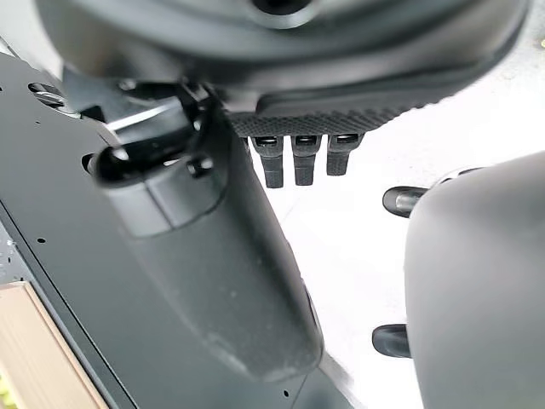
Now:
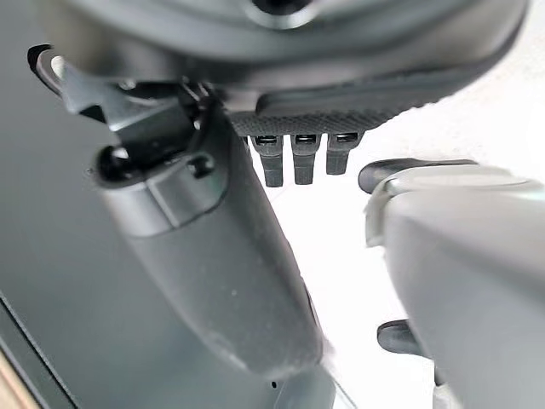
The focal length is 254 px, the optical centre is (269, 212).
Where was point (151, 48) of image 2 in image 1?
on the gripper
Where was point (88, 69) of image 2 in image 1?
on the gripper
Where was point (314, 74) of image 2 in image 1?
on the gripper
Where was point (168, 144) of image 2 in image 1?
on the gripper
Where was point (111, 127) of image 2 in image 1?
on the gripper
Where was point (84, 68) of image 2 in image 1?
on the gripper
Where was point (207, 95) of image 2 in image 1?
on the gripper
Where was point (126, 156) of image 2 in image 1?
on the gripper
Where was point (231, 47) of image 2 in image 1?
on the gripper
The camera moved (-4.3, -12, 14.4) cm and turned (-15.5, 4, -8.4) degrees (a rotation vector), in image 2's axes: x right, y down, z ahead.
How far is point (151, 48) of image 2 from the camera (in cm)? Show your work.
Same point in image 1: it moves with the camera, so can't triangulate
Estimated depth ~ 4.3 cm
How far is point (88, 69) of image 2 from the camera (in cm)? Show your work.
Same point in image 1: it moves with the camera, so can't triangulate
Estimated depth ~ 4.9 cm
